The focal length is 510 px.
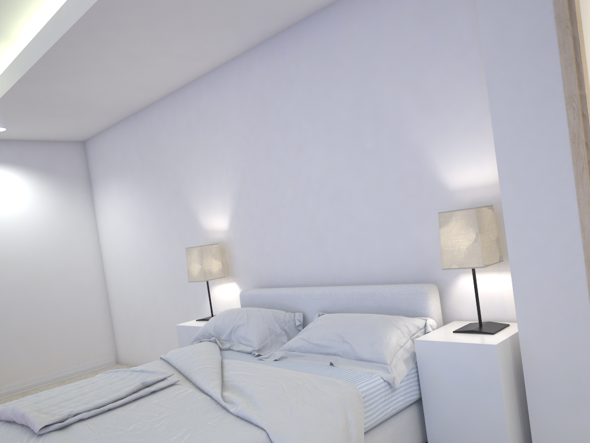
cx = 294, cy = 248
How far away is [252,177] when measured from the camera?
374cm

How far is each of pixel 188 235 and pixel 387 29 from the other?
2.43 meters

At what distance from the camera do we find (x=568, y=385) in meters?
2.07

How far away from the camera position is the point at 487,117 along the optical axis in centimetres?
247

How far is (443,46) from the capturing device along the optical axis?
2580 mm

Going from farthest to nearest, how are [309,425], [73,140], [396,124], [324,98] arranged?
[73,140] > [324,98] > [396,124] > [309,425]

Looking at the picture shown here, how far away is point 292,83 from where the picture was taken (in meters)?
3.34

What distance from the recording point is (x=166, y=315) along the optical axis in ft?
16.0

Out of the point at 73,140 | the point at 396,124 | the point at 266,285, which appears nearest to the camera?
the point at 396,124

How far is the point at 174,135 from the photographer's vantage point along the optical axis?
439cm

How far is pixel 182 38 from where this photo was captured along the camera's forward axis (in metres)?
3.24

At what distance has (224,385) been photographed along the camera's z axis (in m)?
2.40

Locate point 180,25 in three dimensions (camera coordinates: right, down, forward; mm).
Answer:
(-683, -1332, 3048)

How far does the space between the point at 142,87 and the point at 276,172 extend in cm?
144

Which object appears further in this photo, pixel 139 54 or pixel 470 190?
pixel 139 54

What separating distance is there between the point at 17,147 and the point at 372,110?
3.98 metres

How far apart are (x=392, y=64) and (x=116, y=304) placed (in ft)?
13.4

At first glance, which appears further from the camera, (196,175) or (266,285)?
(196,175)

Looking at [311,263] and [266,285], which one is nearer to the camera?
[311,263]

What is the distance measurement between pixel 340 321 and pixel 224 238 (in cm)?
163

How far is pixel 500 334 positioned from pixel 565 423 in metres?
0.43

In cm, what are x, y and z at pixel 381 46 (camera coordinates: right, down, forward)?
(48, -112, 283)

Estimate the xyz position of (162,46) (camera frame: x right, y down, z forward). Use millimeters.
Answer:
(-864, -1316, 3320)
